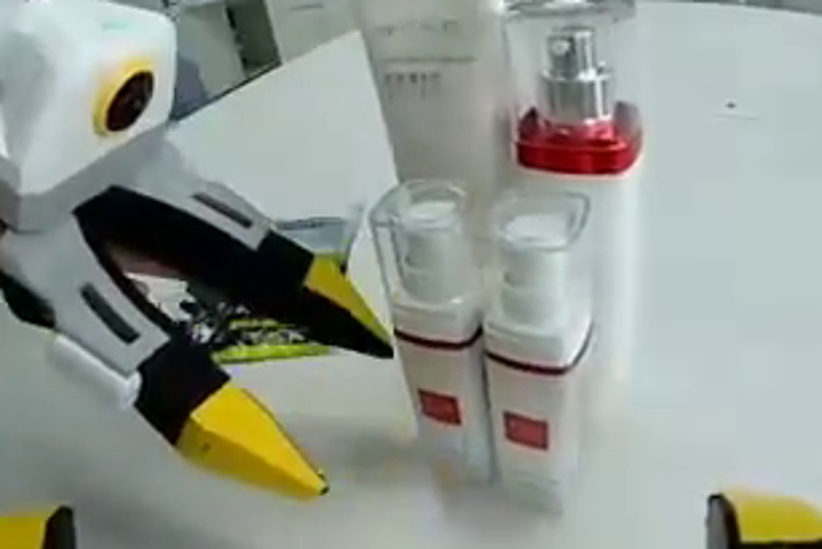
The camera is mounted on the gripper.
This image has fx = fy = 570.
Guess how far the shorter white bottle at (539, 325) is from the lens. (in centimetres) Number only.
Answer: 14.3
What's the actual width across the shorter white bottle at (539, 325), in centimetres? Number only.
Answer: 2.8
